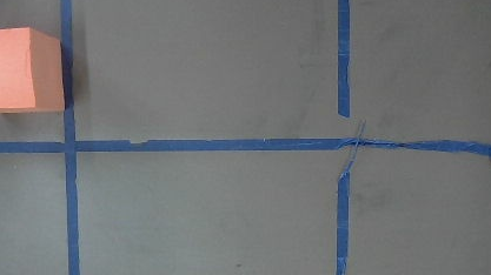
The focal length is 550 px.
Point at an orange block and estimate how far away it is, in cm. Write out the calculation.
Pixel: (12, 67)
Endpoints: (9, 29), (13, 111)
Size in pixels = √((13 - 9)² + (111 - 29)²) = 82 px
Physical size ≈ 6.3 cm
Distance from the camera = focal length · physical size / size in pixels = 550 · 6.3 / 82 = 42.3 cm
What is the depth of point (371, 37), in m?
0.47
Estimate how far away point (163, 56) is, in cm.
47.5
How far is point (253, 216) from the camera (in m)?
0.49
